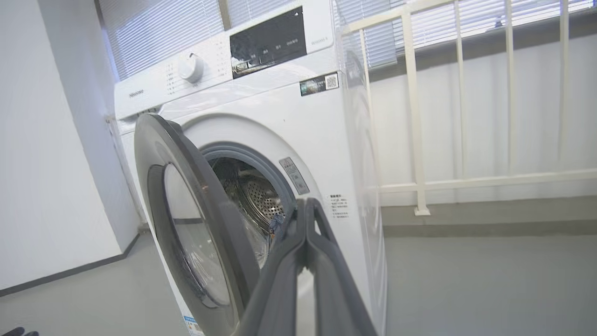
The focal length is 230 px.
From where the picture was taken, the point at x=349, y=136 is about 37.6 centimeters away.
From where the picture was taken, the point at x=463, y=274 is about 79.9 centimeters away.
distance from the point at x=295, y=16 to the point at x=258, y=161 is roughly 26.2 centimeters
The real-world distance between the point at x=105, y=141 and the point at x=510, y=187 is approximately 233.9 centimeters.
Of the point at x=51, y=282 and the point at x=510, y=187, the one sitting further away is the point at x=51, y=282.
Between the point at x=295, y=16 and the point at x=258, y=161, the one lying at greater depth is the point at x=258, y=161.
The z-distance from the camera to the point at x=105, y=141 is 150.4 centimeters.
